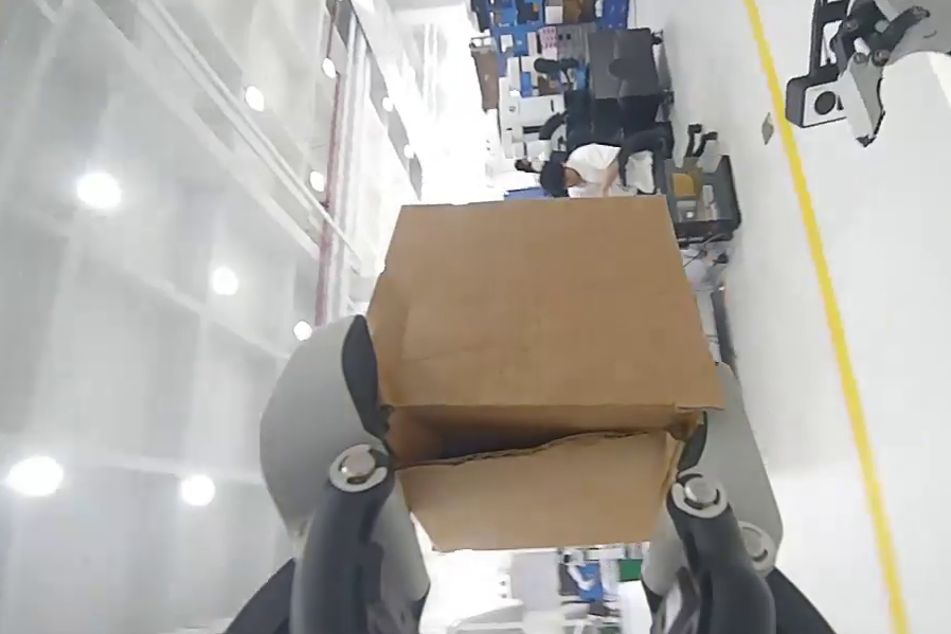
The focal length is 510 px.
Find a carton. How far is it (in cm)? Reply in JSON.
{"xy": [533, 314], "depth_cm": 12.0}
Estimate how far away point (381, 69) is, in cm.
788.0
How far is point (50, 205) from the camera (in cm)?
443.2
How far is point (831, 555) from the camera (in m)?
2.213
